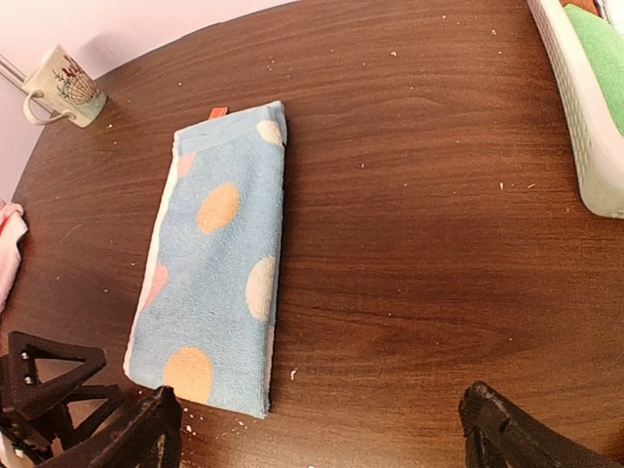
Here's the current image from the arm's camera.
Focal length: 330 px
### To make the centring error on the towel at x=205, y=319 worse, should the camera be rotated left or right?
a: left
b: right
b

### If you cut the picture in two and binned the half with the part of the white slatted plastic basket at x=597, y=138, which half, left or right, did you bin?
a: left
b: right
b

